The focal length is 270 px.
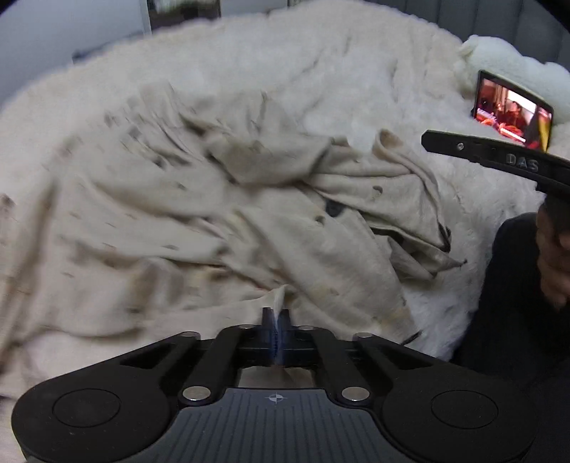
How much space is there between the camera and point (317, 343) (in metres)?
0.090

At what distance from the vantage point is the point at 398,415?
50mm

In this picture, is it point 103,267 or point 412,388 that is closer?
point 412,388

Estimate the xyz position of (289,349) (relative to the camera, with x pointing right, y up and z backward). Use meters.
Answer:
(0.005, -0.036, -0.095)

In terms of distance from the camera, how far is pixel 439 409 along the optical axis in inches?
1.93

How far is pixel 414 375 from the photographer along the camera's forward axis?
0.210ft

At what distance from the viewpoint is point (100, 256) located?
0.650ft

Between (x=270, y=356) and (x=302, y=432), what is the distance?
0.049 m

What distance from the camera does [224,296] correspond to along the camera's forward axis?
0.608 feet

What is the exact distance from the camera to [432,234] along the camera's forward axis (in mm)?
198

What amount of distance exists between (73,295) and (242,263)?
14.8 centimetres

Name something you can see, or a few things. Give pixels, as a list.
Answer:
- beige garment (200,228)

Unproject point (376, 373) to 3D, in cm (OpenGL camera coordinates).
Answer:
(3.0, -3.7, -7.1)

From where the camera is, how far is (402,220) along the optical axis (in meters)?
0.199

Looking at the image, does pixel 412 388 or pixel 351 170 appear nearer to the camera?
pixel 412 388

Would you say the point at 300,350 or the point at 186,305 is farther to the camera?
the point at 186,305
